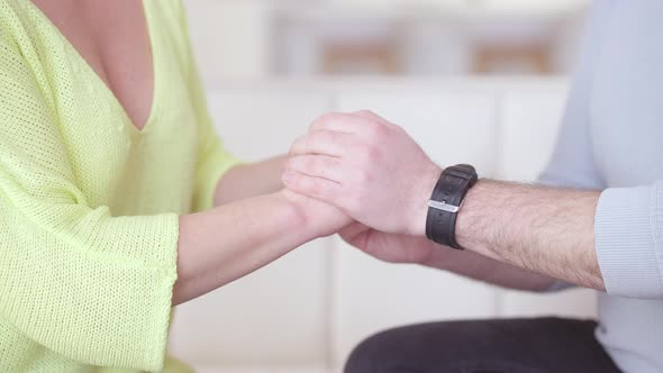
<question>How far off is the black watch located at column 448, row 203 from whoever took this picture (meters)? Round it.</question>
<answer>1.04</answer>
